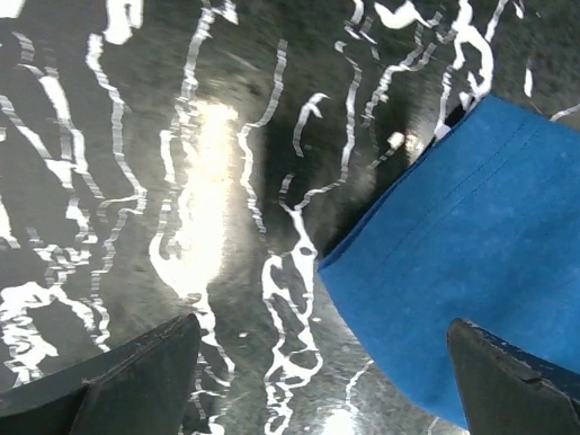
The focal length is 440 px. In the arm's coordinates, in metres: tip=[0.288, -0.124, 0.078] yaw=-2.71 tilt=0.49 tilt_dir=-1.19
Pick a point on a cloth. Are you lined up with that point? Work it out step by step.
Cloth: at (524, 229)
Spot straight below the gripper: (321, 260)
Error right in the image ≈ 0.096 m
Error up in the image ≈ 0.017 m
Image right, in the arm's axes = (cos(yaw), sin(yaw)) = (cos(-2.71), sin(-2.71)) = (-0.908, -0.418)
Image up, in the arm's axes = (-sin(yaw), cos(yaw)) = (0.418, -0.908)
Move = error right × image right + error up × image up = 0.096 × (-0.908, -0.418) + 0.017 × (0.418, -0.908) = (-0.080, -0.056) m
Target = tip + move = (0.288, -0.124) + (-0.080, -0.056) = (0.208, -0.180) m
Length of the move = √((-0.080)² + (-0.056)²) = 0.098 m
Lined up (within 0.02 m)? 0.098 ≥ 0.02, so no
